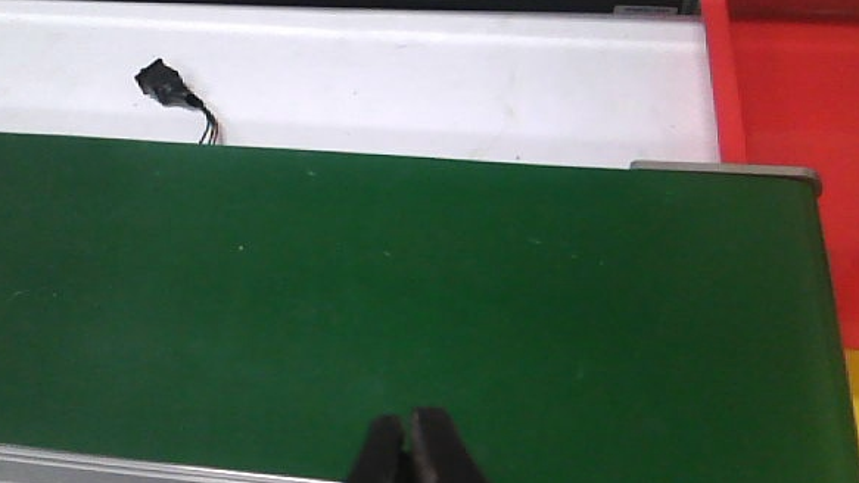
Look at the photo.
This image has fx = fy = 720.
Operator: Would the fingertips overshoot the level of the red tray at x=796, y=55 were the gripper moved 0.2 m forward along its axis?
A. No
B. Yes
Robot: A. No
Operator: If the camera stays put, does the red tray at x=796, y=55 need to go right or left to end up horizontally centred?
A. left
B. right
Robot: A. left
